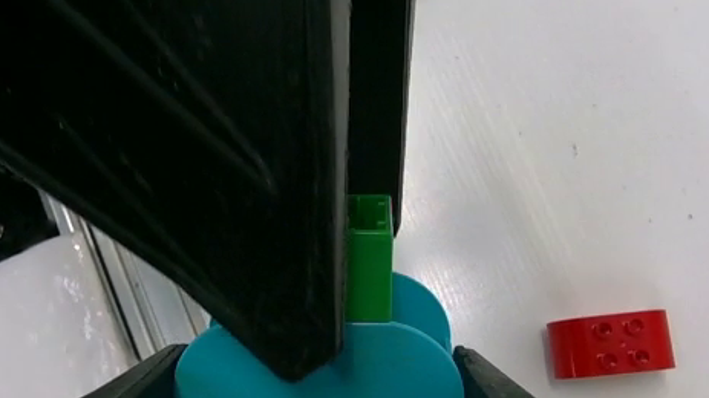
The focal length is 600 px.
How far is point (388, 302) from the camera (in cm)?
12.7
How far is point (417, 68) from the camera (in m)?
0.386
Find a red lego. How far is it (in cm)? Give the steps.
Pixel: (616, 342)
Endpoints: (552, 351), (669, 338)
Apparent size = sqrt((669 - 552)^2 + (351 - 338)^2) = 118 px
Actual size ≈ 5.9 cm
Distance = focal length * actual size / apparent size = 600 * 5.9 / 118 = 30.0 cm
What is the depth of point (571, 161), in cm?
36.6
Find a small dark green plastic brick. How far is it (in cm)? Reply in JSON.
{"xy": [371, 222], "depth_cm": 13.7}
